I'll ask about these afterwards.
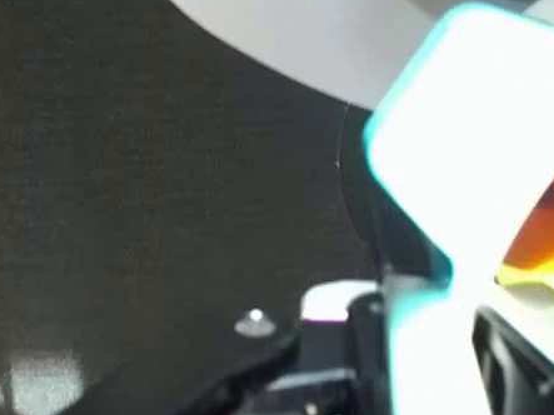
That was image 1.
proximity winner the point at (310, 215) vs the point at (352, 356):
The point at (352, 356)
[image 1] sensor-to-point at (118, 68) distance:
117 cm
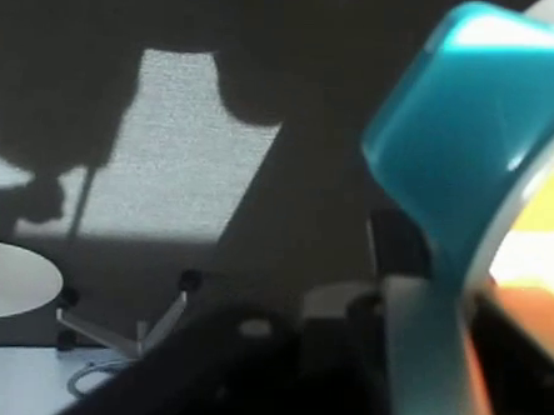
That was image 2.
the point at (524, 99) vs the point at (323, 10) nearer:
The point at (524, 99)
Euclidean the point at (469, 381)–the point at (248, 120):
209 cm
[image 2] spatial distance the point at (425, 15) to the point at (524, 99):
182 cm
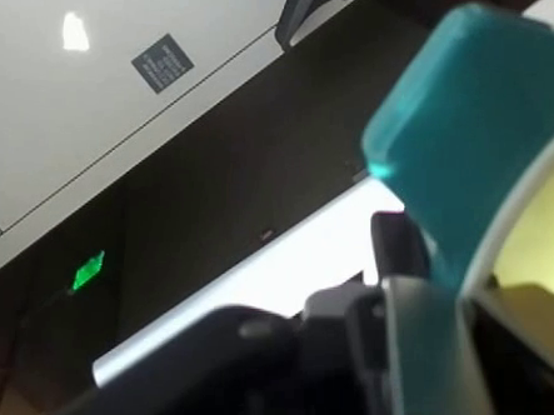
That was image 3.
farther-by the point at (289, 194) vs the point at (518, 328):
377 cm
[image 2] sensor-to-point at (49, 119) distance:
208 cm
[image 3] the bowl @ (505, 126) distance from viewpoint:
12 cm
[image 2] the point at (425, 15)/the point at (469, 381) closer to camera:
The point at (469, 381)
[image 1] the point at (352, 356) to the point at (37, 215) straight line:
124 cm
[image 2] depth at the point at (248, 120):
218 cm
